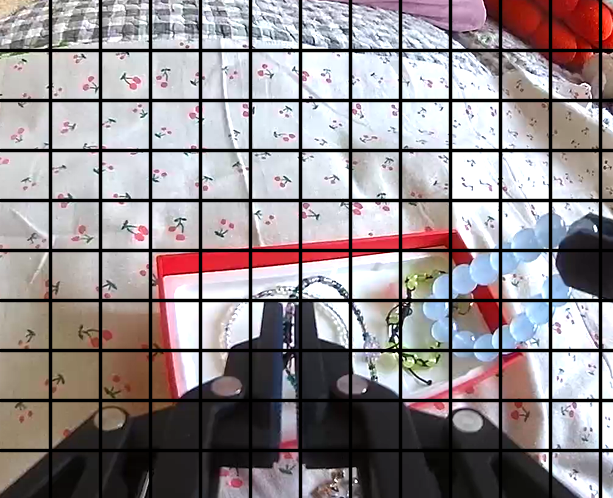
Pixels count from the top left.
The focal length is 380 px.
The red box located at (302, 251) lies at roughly 19 centimeters from the camera.
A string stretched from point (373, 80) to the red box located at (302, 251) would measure 25 centimeters.
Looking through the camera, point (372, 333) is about 19 centimeters away.
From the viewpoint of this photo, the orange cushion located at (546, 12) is 62 centimeters away.
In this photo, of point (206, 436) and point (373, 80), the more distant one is point (373, 80).
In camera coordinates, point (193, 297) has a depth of 17 centimeters.
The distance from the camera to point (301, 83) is 32 centimeters.
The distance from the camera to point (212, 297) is 17 centimeters.
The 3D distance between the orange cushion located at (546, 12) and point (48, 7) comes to 98 centimeters.
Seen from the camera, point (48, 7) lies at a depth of 28 centimeters.
